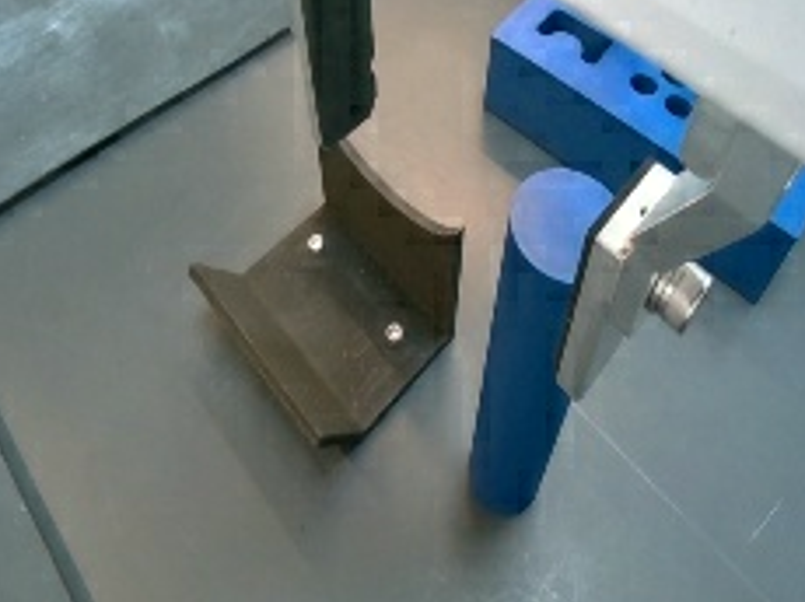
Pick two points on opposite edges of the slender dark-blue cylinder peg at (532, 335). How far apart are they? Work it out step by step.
Real size ~ 15.2 cm
Edges: (496, 511), (568, 168)
Apparent size = sqrt((568 - 496)**2 + (511 - 168)**2) = 350 px
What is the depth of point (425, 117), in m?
0.437
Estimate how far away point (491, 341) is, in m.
0.223
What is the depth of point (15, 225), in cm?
37.8
